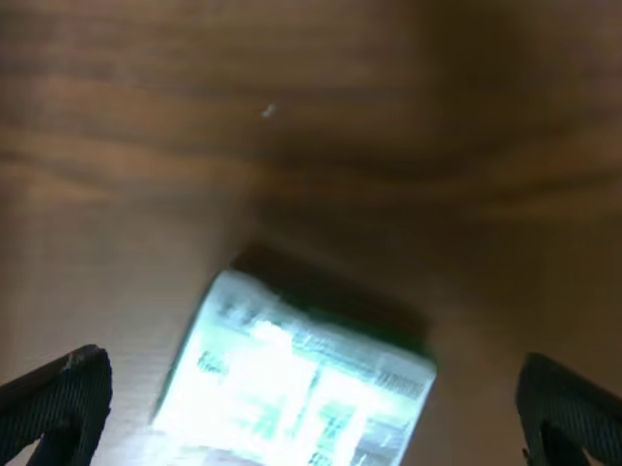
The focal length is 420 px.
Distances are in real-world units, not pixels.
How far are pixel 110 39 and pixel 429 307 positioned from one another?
177mm

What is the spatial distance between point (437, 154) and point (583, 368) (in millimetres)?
111

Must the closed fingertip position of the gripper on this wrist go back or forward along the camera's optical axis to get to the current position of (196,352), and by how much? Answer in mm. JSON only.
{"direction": "forward", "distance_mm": 48}

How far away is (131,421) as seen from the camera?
17.2 centimetres

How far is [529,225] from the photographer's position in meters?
0.180

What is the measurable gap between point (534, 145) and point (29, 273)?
0.725 feet

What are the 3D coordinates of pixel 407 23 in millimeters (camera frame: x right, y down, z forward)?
(42, -91, 182)

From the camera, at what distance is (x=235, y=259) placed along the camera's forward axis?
17.6 centimetres

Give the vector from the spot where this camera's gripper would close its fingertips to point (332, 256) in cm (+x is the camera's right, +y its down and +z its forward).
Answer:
(1.0, -2.4, 8.2)

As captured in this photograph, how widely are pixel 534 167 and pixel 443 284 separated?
6.4cm

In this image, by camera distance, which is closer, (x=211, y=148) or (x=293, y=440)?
(x=293, y=440)

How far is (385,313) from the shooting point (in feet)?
0.580

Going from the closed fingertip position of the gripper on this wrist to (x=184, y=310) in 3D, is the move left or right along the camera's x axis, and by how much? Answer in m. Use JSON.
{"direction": "left", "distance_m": 0.052}

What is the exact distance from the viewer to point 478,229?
17.9cm

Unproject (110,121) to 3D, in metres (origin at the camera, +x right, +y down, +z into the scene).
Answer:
(-0.085, -0.047, 0.176)

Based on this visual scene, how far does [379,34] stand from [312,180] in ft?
0.231

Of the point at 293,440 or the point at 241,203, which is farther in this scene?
the point at 241,203

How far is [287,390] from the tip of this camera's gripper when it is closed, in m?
0.053

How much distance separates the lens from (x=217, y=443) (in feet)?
0.470

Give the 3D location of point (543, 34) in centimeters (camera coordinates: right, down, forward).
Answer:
(10.2, -8.8, 18.4)

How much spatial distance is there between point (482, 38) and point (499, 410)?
0.527ft

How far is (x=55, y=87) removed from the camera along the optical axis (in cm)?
17.6

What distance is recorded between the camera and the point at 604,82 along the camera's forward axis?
0.184 metres

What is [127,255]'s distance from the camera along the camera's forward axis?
0.174m
